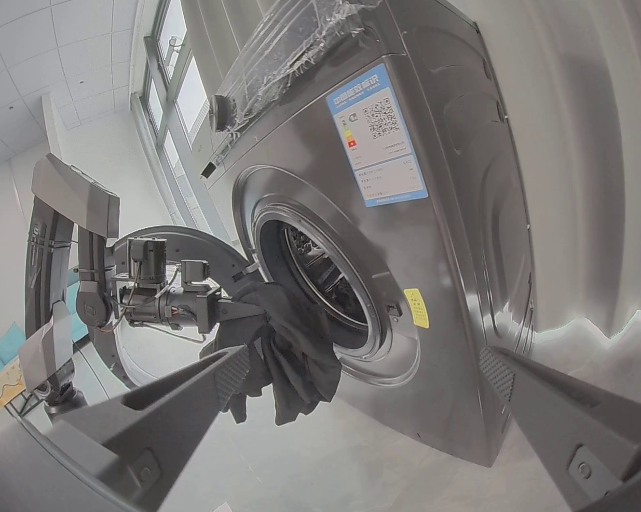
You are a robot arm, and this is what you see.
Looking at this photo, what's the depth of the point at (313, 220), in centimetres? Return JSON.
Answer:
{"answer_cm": 33.1}
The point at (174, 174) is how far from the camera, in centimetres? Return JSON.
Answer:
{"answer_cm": 350.0}
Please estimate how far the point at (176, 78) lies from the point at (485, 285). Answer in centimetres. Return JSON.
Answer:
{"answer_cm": 292.4}
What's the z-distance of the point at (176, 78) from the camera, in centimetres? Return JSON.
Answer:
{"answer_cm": 194.5}
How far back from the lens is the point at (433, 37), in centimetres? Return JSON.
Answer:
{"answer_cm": 17.6}
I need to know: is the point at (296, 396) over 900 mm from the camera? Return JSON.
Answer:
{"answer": false}
